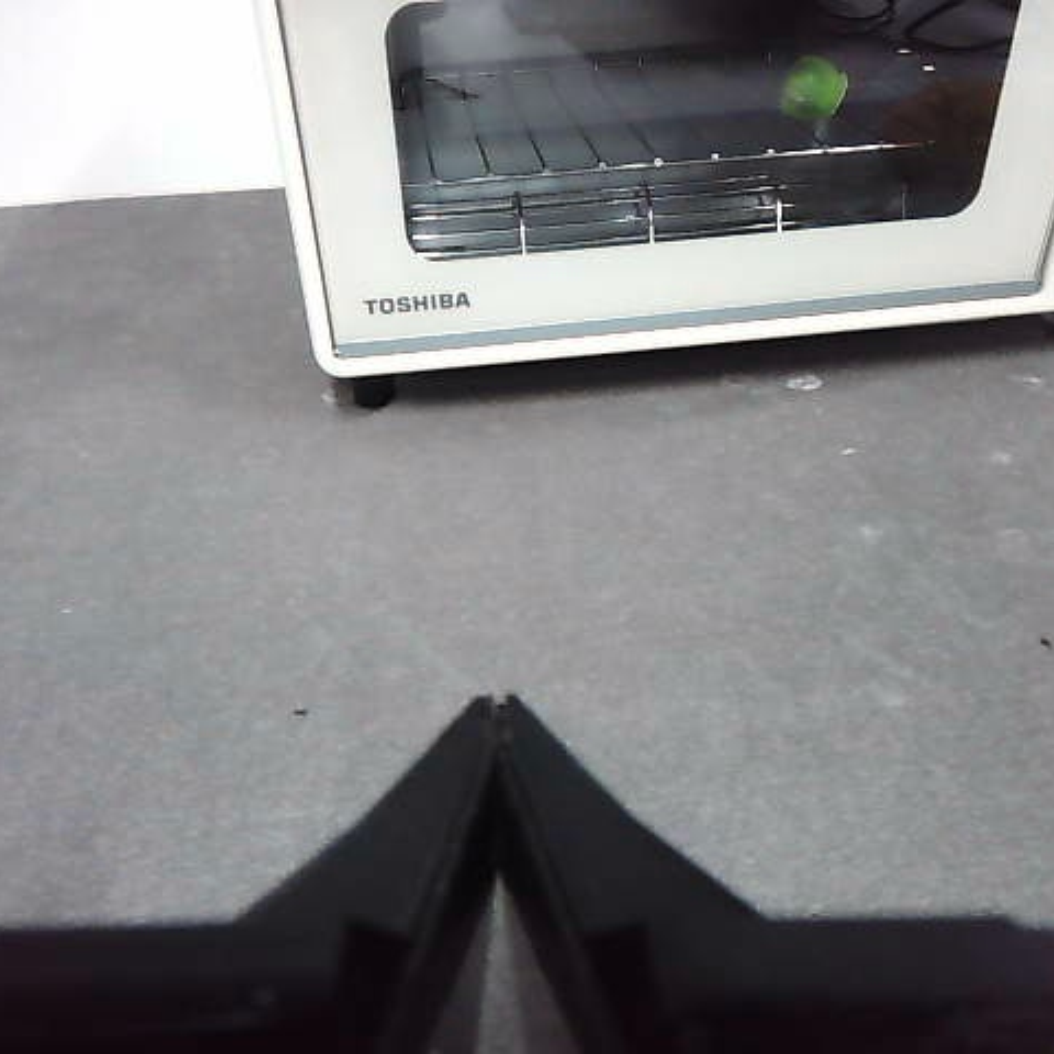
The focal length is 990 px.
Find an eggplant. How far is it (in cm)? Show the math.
Position in the image: (811, 86)
Edges: (787, 80), (843, 99)
Size in pixels = √((843 - 787)² + (99 - 80)²) = 59 px
Real size ≈ 2.3 cm
Depth = focal length · real size / size in pixels = 990 · 2.3 / 59 = 38.6 cm
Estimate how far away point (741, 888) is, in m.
0.233
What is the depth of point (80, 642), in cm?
31.8
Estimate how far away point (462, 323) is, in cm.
39.9
